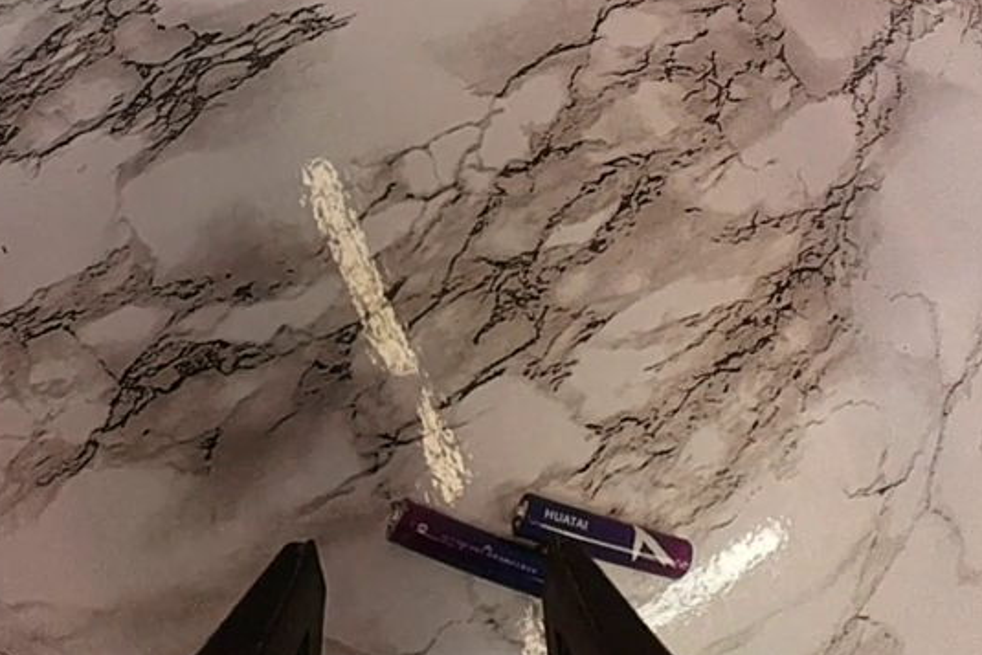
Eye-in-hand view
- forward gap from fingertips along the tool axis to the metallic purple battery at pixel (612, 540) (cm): 2
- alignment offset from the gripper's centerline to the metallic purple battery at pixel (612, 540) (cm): right 4; down 2
